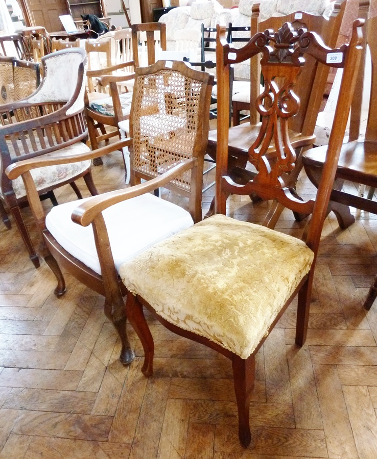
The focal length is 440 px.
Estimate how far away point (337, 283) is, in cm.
163.6
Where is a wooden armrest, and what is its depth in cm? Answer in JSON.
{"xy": [61, 160], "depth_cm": 145.0}
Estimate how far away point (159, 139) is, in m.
1.516
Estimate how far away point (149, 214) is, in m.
1.408
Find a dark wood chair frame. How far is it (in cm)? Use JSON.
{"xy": [267, 185], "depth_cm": 124.9}
